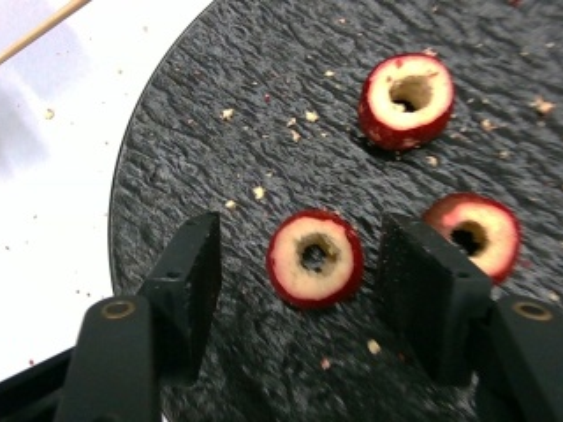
Q: Compared to the fruit seen at (314,252), does the round black plate seen at (555,50) lie to the left or the right in this wrist-camera image?
A: right
Q: Robot gripper fingers open to 0.5 inches: is the fruit seen at (314,252) too wide to fit between them? Answer yes or no.
A: yes
Q: is the fruit seen at (314,252) down or up from the round black plate seen at (555,50) in the photo? one word answer
A: down
